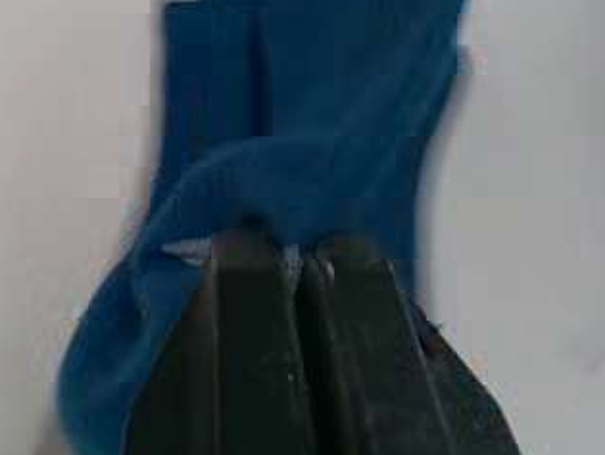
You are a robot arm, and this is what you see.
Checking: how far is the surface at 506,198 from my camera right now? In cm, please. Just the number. 22.2
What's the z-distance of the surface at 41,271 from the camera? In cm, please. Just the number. 18.6
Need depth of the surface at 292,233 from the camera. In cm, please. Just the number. 8.9
